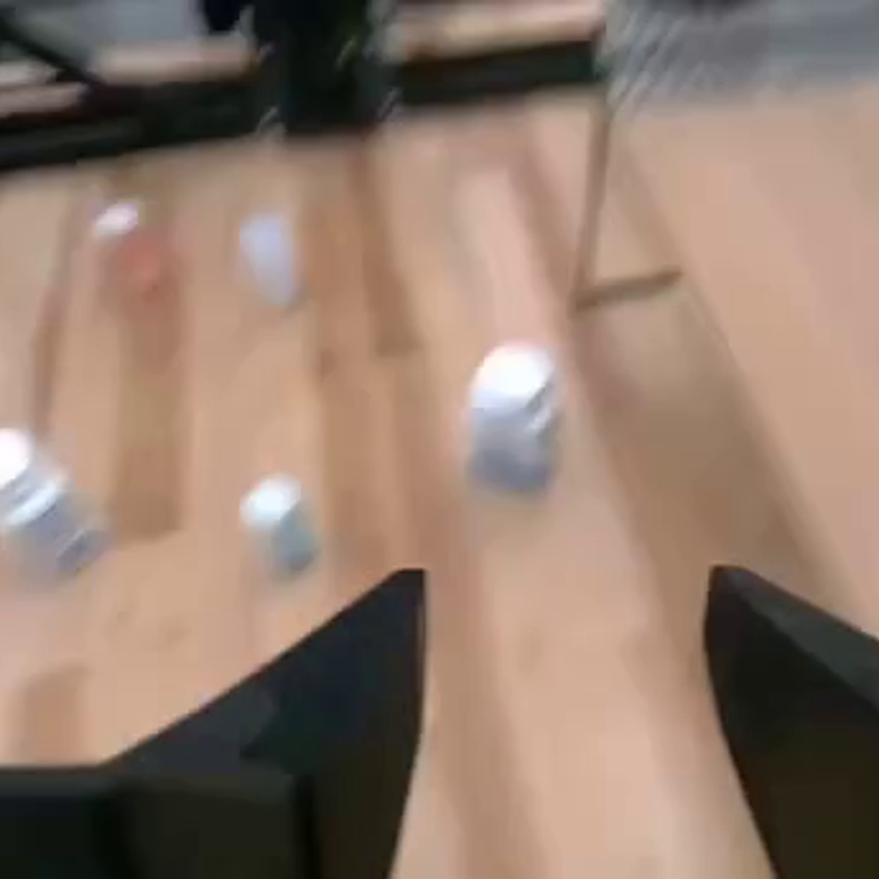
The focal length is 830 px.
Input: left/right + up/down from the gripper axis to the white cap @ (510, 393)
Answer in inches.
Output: 0.1 inches left, 2.6 inches down.
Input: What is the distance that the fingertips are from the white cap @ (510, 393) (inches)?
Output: Approximately 13.5 inches.
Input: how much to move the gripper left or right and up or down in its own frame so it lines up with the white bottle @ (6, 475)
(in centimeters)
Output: 26.4 centimeters left, 9.9 centimeters down.
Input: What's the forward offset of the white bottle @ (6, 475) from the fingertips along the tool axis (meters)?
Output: Approximately 0.301 meters.
